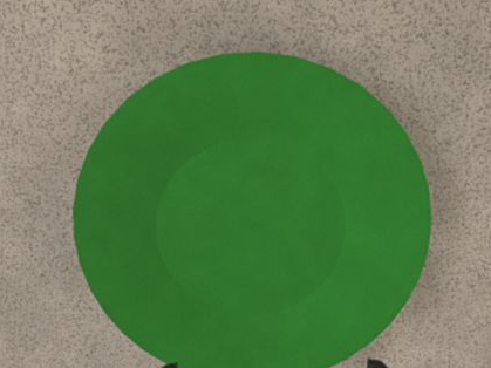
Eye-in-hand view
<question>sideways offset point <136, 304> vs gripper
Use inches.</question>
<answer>3.2 in left</answer>
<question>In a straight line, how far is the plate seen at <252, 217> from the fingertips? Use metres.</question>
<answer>about 0.108 m</answer>
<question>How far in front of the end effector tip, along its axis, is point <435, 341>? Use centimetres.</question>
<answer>about 11.1 cm</answer>
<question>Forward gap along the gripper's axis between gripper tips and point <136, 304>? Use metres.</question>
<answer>about 0.100 m</answer>
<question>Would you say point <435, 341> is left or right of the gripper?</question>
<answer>right</answer>
